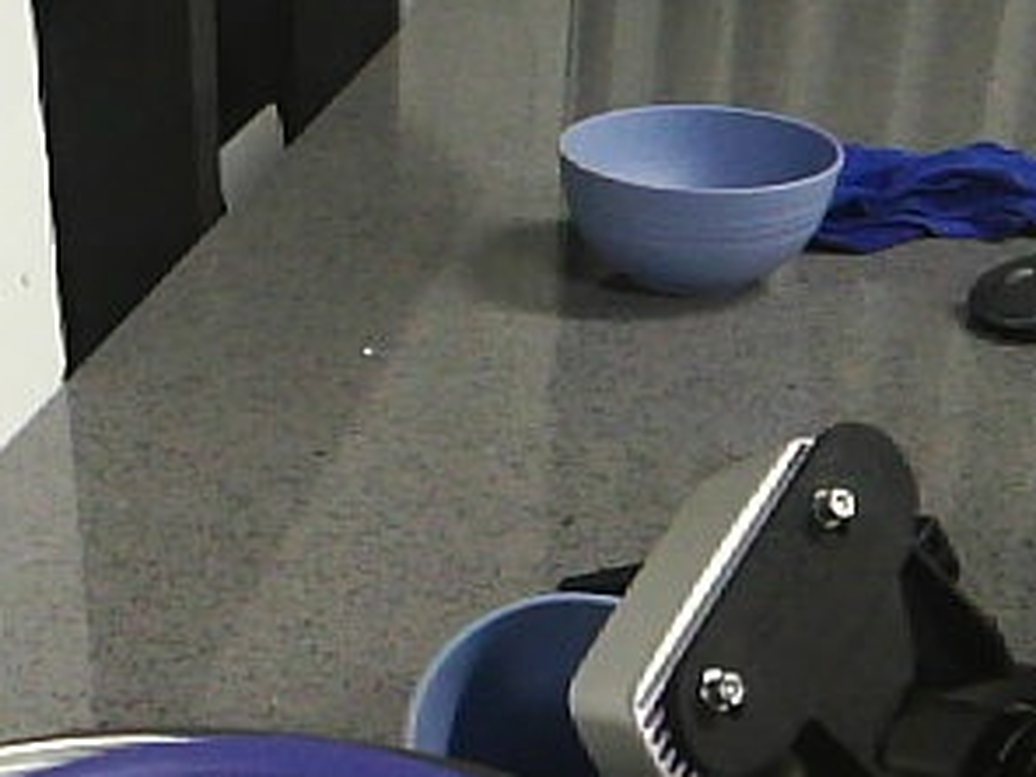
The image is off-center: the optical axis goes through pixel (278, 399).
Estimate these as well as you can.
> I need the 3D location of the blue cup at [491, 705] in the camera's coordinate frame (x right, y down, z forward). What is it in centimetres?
(5.2, 7.5, 42.3)
